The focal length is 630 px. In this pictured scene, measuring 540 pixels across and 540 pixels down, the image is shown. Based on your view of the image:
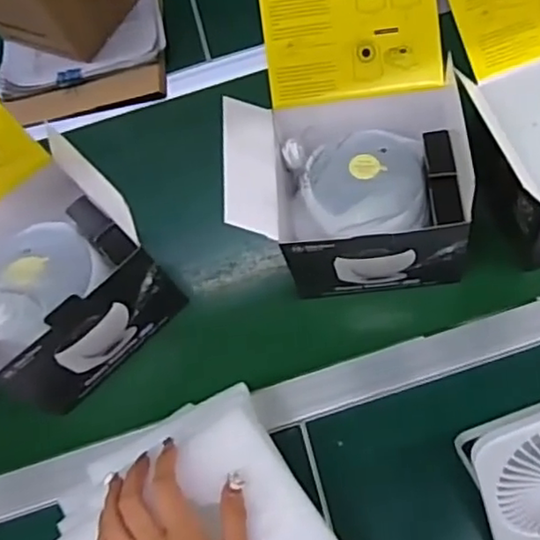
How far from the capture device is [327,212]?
0.57m

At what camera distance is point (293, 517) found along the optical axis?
1.562 feet

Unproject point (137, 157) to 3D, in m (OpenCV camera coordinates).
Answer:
(-0.163, -0.143, 0.818)

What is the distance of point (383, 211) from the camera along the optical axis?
21.30 inches

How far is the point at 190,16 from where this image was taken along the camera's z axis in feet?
2.91

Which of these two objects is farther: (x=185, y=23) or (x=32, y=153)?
(x=185, y=23)

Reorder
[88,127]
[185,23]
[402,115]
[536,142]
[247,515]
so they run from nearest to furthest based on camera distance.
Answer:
[247,515] → [536,142] → [402,115] → [88,127] → [185,23]

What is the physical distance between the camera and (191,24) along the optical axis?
34.81 inches

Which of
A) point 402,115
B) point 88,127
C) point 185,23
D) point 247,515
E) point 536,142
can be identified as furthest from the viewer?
point 185,23

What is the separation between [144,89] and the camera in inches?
32.40

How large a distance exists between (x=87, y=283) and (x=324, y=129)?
0.27 metres

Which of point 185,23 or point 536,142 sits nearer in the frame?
point 536,142

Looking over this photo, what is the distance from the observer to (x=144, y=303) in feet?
2.10

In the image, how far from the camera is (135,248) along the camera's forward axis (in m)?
0.58

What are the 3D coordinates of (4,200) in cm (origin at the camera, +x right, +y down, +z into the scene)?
(-25.0, -6.8, 64.0)

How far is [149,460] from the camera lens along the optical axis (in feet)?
1.69

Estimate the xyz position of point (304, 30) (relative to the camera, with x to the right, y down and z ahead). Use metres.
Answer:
(0.034, -0.229, 0.599)

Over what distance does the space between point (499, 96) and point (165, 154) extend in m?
0.44

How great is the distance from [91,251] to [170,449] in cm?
21.3

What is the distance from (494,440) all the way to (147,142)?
1.852ft

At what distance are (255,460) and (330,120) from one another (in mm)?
334

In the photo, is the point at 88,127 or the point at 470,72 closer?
the point at 470,72

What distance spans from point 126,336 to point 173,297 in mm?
59
